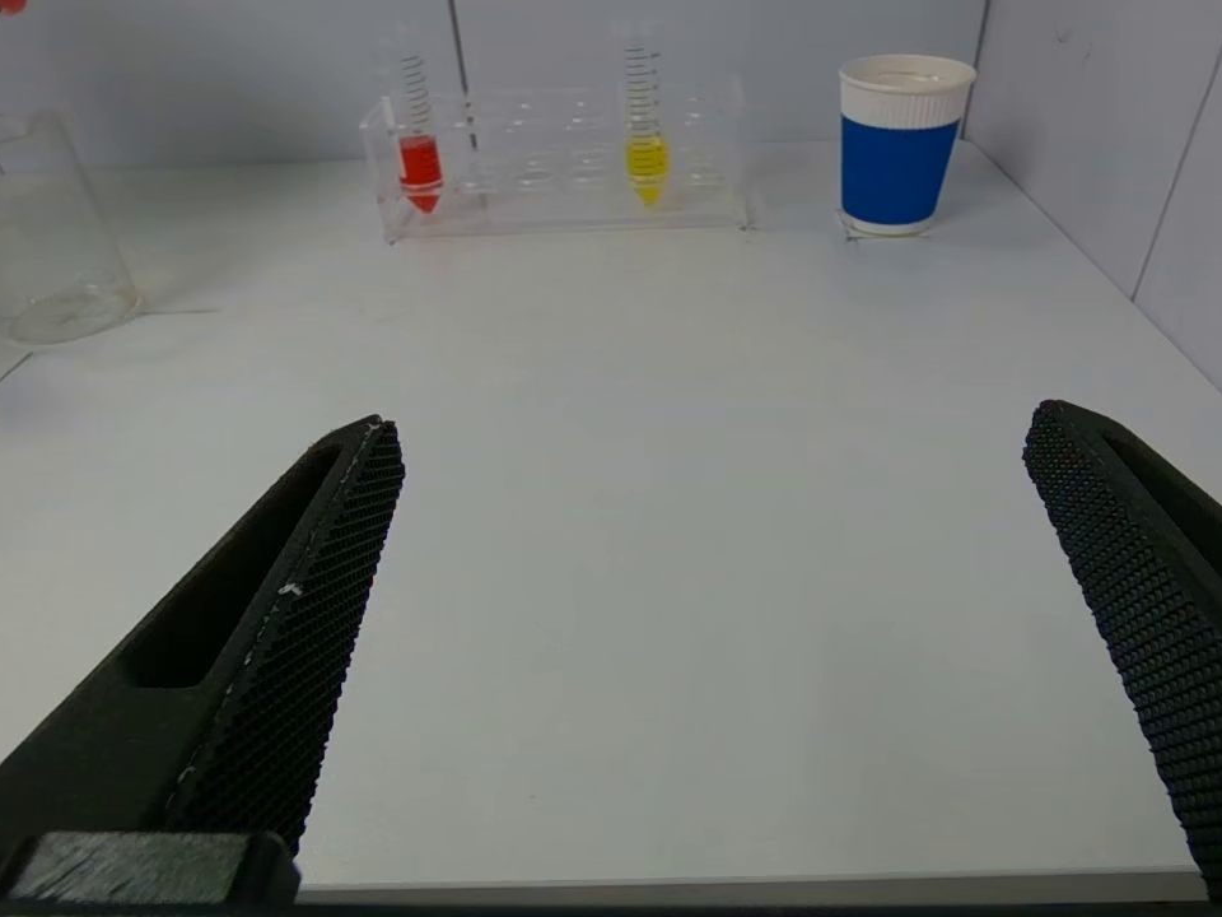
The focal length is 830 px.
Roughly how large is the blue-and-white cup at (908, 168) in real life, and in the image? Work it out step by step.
Physical size: about 11.1 cm
Edges: (908, 55), (908, 233)
Size in the image = 233 - 55 = 178 px
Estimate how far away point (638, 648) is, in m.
0.272
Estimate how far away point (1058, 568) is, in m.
0.292
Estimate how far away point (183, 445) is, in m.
0.372
